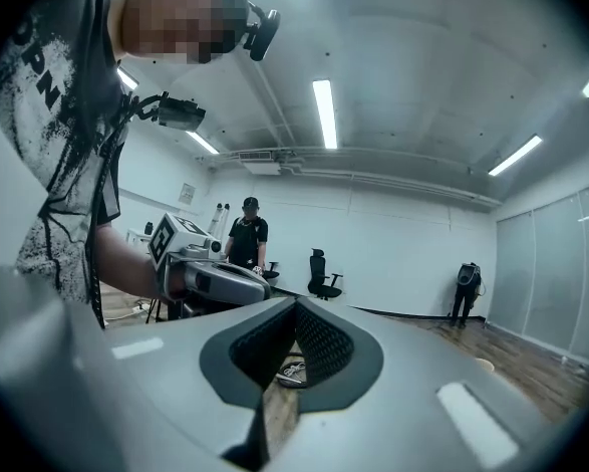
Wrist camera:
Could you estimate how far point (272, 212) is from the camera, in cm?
The depth is 347.9 centimeters.
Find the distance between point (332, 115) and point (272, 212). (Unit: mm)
roughly 2374 millimeters
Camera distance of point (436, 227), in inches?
Looks like 91.8 inches.
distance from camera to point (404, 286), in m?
Looks like 2.489 meters.
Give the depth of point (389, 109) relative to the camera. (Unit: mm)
1834 millimeters.
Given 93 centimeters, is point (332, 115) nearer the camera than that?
No.
